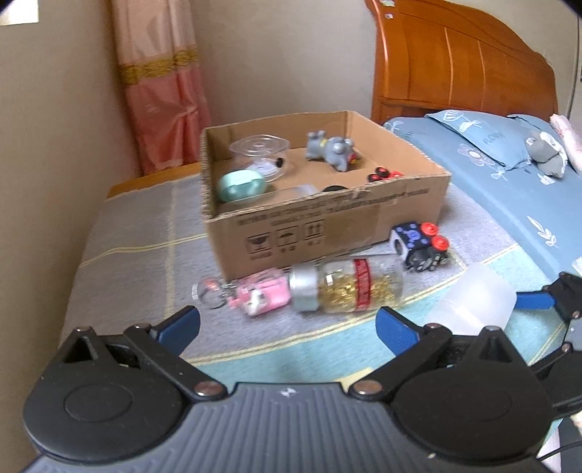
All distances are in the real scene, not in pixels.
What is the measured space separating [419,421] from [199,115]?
33.05 inches

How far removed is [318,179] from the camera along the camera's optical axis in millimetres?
335

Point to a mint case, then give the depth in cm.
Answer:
[240, 186], 29.4 cm

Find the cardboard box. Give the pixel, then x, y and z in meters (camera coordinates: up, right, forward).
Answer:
(327, 226), at (0.015, 0.034, 0.234)

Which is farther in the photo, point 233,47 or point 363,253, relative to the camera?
point 233,47

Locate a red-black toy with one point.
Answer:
[382,175]

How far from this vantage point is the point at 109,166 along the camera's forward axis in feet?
1.689

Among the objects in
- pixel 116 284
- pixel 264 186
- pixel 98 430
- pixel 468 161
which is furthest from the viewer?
pixel 468 161

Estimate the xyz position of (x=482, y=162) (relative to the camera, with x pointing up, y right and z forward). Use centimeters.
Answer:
(26.2, 62.7, 68.4)

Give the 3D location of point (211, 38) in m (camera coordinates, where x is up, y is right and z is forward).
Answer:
(0.753, -0.283, 0.756)

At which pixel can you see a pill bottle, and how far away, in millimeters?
(349, 287), 197 millimeters

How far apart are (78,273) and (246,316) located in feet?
0.722

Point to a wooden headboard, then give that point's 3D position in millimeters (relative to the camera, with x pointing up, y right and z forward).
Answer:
(455,69), at (776, 743, 848)

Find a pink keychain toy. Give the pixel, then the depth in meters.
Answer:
(258, 297), 0.210 meters

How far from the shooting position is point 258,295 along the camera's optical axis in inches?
8.29

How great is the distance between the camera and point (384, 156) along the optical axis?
357 millimetres

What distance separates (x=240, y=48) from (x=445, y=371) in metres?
1.096

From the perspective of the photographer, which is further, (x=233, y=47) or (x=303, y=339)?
(x=233, y=47)

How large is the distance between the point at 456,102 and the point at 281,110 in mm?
808

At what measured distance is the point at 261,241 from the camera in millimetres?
222

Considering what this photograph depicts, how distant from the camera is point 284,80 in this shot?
37.05 inches

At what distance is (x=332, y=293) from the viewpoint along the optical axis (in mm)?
199

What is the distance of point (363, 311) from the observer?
0.221 metres
